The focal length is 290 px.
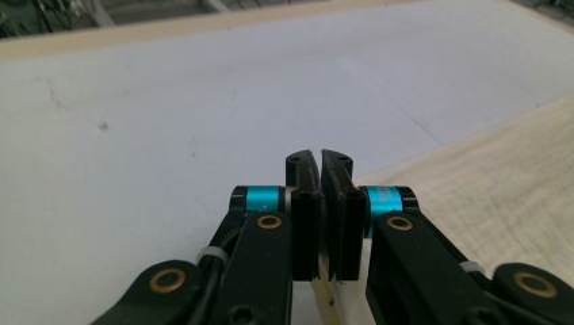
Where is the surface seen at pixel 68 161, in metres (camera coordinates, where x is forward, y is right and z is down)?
(0.154, -0.115, 0.000)

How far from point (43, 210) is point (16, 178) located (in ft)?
0.090

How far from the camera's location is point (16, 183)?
0.466 ft

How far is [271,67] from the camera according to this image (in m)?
0.235

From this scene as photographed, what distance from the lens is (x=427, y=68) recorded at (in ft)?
0.863

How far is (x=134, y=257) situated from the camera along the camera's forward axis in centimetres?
12.5

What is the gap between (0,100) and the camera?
0.177 m

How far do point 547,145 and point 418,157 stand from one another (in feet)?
0.351

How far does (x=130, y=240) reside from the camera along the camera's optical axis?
0.130 m

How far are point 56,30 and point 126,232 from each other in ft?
5.741

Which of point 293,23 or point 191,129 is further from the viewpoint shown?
point 293,23

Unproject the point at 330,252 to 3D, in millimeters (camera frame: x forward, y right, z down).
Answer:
(86, 13, 26)

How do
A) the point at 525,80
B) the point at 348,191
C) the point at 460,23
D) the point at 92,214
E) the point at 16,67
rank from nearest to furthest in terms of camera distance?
the point at 348,191 → the point at 92,214 → the point at 16,67 → the point at 525,80 → the point at 460,23

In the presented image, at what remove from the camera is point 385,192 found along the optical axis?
0.084 m

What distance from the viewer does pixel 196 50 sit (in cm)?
23.8

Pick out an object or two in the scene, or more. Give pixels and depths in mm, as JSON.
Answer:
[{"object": "cloth", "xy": [501, 183], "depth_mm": 180}]

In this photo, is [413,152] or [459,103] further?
[459,103]

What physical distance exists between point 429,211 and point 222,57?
188mm
